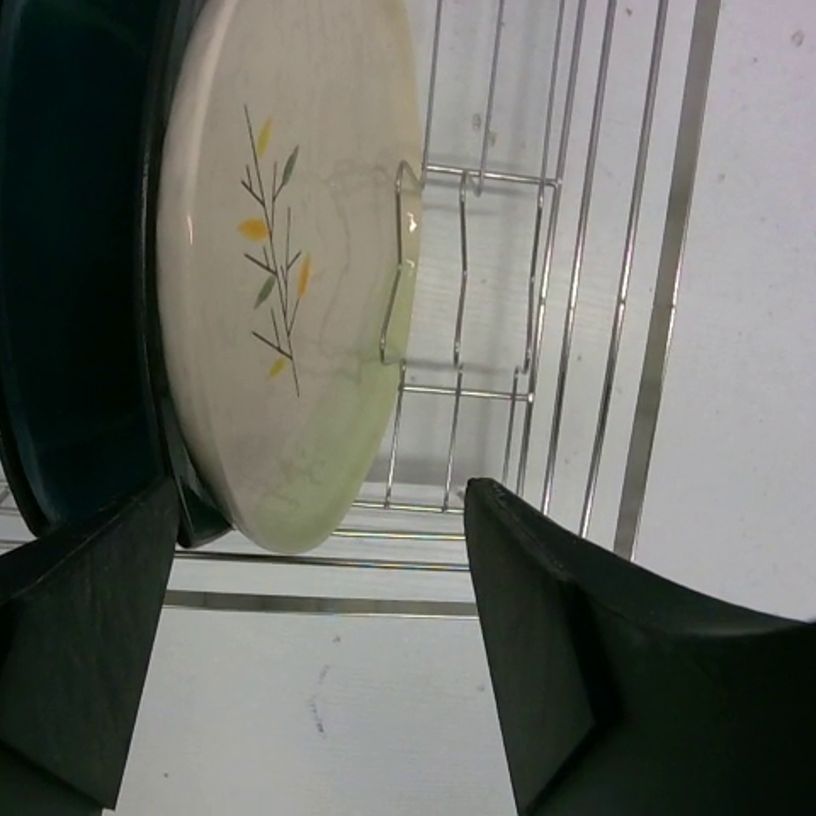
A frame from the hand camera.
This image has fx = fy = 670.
Question: If the cream plate at (259, 289) must leave the photo by the nearest side, which way does it travel, left or right?
Answer: left

Question: Cutting the print down the middle and keeping only the left piece, would you still have most of the dark plate at (58, 75)?
Answer: yes

